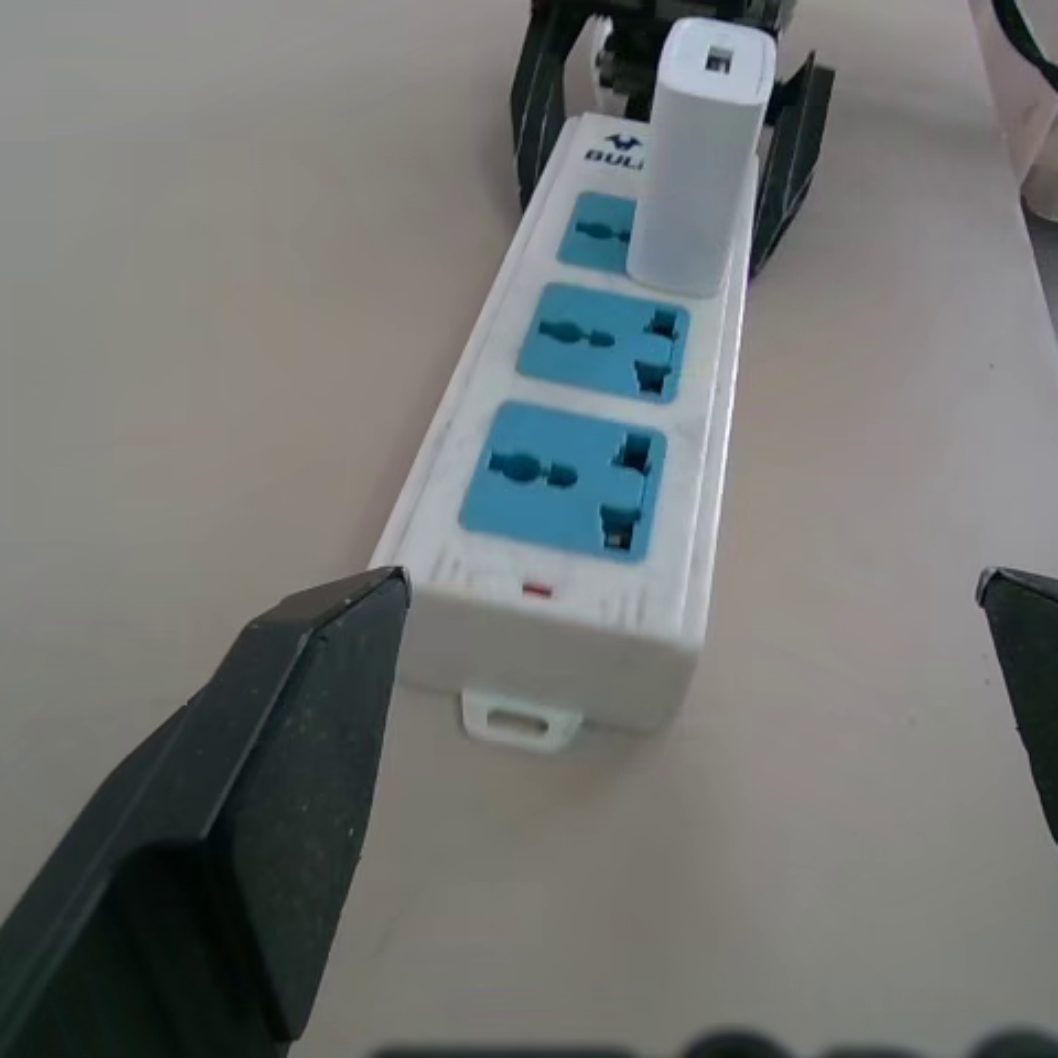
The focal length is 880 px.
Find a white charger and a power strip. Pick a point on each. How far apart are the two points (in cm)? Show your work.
White charger: at (715, 65), depth ~ 16.7 cm
Power strip: at (554, 519), depth ~ 14.8 cm
Offset across the image ~ 9.3 cm
Depth offset = 16.7 - 14.8 = 1.9 cm
Distance = sqrt(offset across the image**2 + depth offset**2) = sqrt(9.3**2 + 1.9**2) = 9.5 cm
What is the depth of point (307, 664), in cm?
7.4
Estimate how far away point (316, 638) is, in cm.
7.7
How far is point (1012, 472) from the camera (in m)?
0.223
